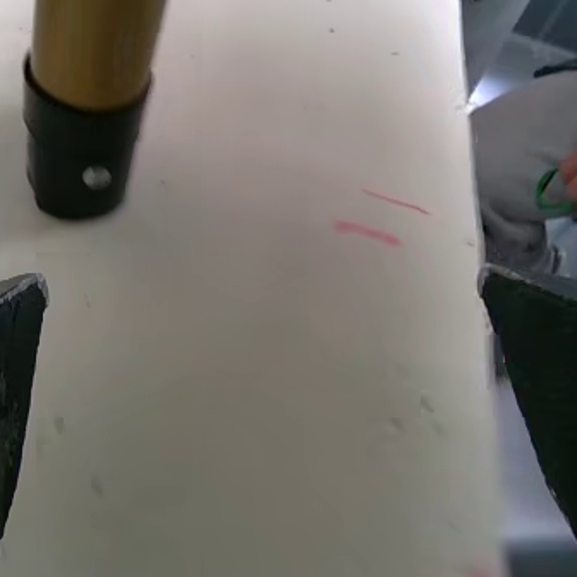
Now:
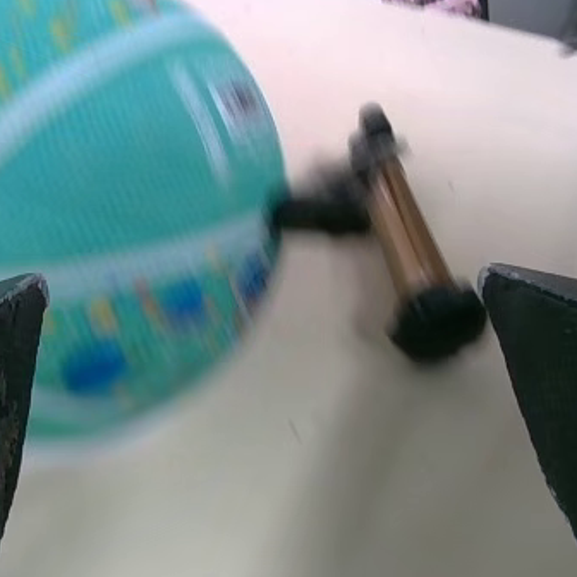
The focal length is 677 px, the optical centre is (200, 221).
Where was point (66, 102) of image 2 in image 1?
out of view
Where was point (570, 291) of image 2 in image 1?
on the gripper
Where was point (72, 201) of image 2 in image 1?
out of view
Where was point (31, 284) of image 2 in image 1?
on the gripper
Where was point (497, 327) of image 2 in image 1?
on the gripper
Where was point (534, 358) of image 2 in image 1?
on the gripper
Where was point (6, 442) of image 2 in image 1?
on the gripper
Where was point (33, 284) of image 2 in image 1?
on the gripper
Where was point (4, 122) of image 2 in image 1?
out of view
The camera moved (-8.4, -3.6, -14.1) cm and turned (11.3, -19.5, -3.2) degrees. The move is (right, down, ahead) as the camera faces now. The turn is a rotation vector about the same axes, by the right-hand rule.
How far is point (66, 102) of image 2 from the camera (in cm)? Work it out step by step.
In image 1: out of view, so can't triangulate
Depth ≈ 17.8 cm
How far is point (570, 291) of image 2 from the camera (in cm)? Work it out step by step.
In image 1: it moves with the camera, so can't triangulate
Depth ≈ 8.3 cm
